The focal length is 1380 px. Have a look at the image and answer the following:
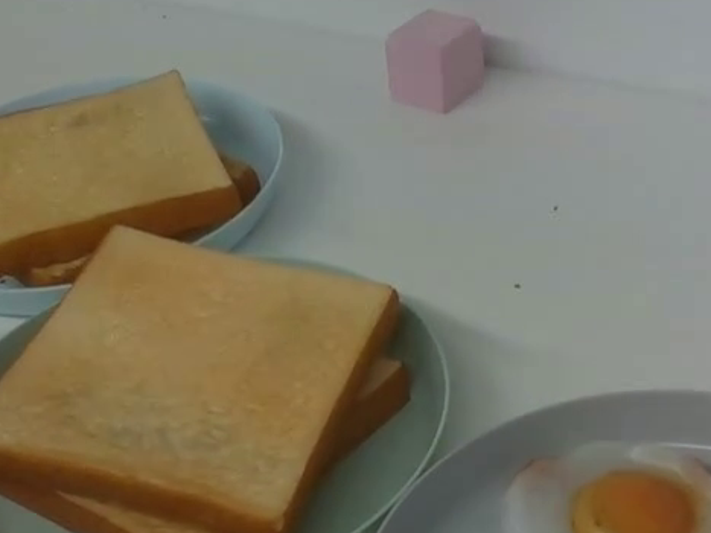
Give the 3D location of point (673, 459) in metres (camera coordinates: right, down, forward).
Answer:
(0.104, 0.063, 0.452)

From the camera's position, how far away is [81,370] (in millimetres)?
472

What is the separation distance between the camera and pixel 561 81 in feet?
2.26

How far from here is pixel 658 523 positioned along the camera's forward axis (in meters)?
0.43

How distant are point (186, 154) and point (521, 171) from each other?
151 millimetres

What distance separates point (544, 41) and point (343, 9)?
0.12m

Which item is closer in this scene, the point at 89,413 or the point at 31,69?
the point at 89,413

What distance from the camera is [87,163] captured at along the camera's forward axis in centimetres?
61.0

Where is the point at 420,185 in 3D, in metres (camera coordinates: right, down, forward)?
(0.030, -0.037, 0.627)

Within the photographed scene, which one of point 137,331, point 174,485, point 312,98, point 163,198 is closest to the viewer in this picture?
point 174,485

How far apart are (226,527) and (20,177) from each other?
0.791 ft

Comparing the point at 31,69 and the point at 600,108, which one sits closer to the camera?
the point at 600,108

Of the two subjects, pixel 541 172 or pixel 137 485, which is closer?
pixel 137 485

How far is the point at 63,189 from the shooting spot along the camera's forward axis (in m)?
0.59

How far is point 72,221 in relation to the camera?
572mm

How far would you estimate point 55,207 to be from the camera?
0.58 meters

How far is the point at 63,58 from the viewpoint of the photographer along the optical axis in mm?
781

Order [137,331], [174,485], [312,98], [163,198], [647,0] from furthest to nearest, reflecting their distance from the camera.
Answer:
1. [312,98]
2. [647,0]
3. [163,198]
4. [137,331]
5. [174,485]

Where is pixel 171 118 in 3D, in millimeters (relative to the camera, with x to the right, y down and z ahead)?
(-84, -68, 631)

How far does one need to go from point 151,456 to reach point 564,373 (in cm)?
15.9

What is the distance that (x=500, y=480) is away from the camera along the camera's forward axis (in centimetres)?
45.5

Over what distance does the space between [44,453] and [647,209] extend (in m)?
0.28

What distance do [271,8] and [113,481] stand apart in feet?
1.33
